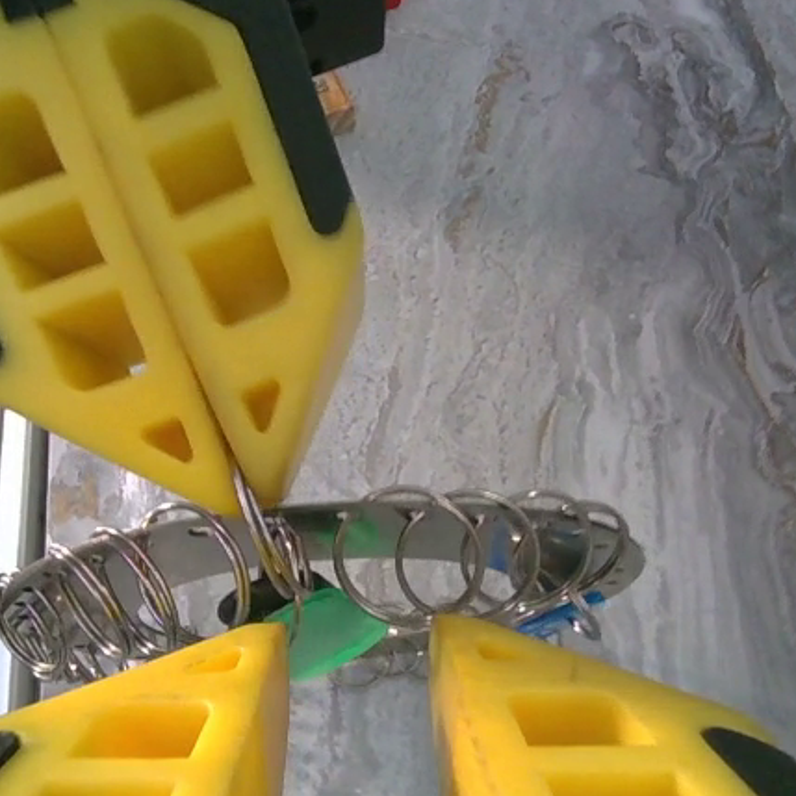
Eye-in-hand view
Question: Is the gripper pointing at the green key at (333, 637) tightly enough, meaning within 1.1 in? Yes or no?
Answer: Yes.

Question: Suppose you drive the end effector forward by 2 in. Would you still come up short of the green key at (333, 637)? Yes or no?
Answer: No.

